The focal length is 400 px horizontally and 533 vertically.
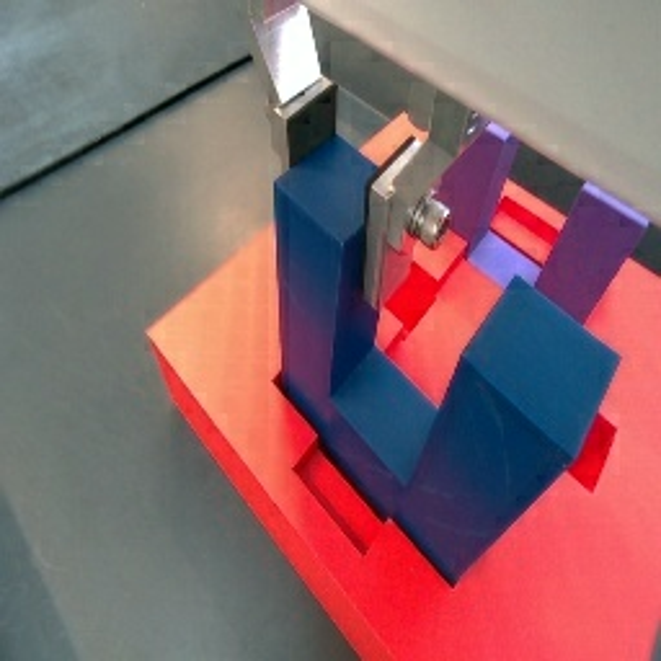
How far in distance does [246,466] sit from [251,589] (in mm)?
58

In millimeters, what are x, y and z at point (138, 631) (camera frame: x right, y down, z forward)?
(-89, 109, 192)

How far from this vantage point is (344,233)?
0.399 feet

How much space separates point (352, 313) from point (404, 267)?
22 mm

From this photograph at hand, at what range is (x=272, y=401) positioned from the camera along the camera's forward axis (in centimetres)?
19.2

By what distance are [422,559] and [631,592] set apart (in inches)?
3.24

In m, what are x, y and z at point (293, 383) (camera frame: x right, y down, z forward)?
(-0.014, 0.018, 0.186)

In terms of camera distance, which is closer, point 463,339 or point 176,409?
point 463,339

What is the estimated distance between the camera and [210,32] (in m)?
0.423

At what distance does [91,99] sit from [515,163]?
378 millimetres

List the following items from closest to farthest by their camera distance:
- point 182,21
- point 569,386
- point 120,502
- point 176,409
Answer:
point 569,386
point 120,502
point 176,409
point 182,21

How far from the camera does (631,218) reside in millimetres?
180

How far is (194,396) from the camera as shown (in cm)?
19.2

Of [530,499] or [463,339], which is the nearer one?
[530,499]

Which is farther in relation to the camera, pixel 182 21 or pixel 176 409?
pixel 182 21

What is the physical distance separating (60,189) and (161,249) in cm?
10.8

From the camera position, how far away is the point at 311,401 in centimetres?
18.4

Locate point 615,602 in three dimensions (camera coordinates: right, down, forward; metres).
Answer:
(0.114, 0.080, 0.156)

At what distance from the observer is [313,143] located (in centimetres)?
13.9

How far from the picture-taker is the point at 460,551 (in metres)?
0.143

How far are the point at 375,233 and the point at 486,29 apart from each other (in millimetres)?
58

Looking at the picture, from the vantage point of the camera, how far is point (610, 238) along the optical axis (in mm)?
190

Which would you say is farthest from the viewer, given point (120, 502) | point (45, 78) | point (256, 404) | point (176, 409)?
point (45, 78)
